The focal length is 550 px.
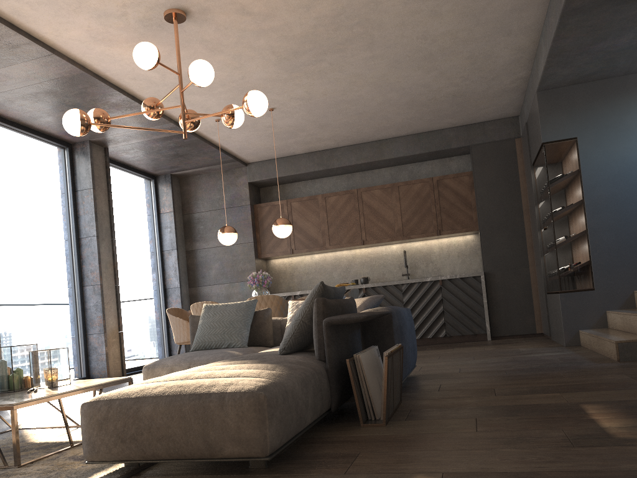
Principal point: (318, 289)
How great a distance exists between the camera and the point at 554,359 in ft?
15.9

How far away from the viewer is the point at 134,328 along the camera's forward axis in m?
7.84

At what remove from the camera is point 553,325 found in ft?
21.4

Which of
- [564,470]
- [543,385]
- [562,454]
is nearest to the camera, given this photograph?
[564,470]

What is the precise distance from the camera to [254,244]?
8.64m

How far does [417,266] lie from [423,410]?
549 cm

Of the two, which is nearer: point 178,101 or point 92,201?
point 178,101

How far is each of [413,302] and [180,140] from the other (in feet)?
12.7

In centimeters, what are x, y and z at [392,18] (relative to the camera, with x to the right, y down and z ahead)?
(63, -232, 471)

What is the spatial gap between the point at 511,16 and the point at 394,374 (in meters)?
3.63

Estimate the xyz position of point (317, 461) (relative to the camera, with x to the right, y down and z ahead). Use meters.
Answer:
(0.00, 0.70, 2.25)

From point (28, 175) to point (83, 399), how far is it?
2.76 meters

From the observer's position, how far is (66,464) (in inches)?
99.5

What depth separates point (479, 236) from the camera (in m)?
7.71

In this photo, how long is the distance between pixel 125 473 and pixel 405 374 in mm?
2225

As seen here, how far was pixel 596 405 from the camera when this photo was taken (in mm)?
2808

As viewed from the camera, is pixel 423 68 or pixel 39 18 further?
pixel 423 68

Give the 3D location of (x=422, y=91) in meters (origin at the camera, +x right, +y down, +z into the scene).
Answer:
(1.21, -2.31, 6.42)

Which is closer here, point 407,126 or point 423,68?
point 423,68

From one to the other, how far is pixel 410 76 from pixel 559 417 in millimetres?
4424

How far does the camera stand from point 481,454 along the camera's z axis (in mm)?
2127

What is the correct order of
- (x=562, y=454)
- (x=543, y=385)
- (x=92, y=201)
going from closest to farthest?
(x=562, y=454) → (x=543, y=385) → (x=92, y=201)

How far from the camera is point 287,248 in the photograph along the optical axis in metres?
8.63
